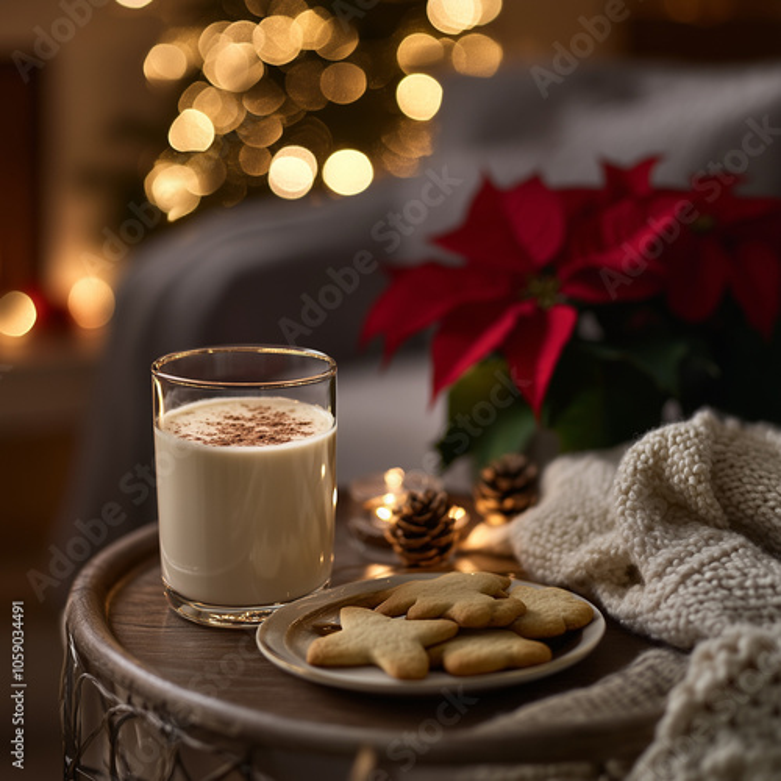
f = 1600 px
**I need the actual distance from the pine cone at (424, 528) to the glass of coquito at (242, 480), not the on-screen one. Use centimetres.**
13.2

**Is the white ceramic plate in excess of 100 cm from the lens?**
no

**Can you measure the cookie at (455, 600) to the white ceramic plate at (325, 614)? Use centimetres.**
6.7

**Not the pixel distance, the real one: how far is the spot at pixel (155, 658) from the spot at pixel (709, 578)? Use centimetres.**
26.1

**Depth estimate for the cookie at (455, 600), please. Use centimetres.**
75.1

